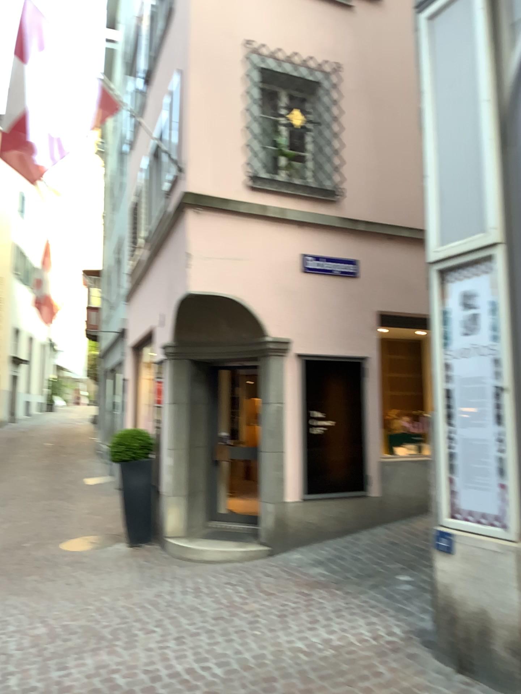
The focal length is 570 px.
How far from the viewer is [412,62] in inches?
180

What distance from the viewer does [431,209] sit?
11.6ft

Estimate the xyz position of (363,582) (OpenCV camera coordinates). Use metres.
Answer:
(0.86, 2.01, 4.75)

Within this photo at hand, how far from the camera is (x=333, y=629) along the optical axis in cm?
378

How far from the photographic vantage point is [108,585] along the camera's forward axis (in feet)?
15.8

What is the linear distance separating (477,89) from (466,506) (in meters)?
2.43

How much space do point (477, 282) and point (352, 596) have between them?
260cm

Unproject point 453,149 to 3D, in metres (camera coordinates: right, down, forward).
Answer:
(1.18, -1.16, 3.49)

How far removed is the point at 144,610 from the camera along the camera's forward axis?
13.9 ft

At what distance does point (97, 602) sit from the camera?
14.5 feet

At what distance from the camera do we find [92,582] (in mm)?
4895

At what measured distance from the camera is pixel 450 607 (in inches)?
129

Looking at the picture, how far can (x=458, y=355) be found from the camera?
339cm

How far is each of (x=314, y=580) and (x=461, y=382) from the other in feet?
7.95

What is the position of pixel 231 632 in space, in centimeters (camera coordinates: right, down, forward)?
(-19, 193, 380)

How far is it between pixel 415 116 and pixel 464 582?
11.9 feet
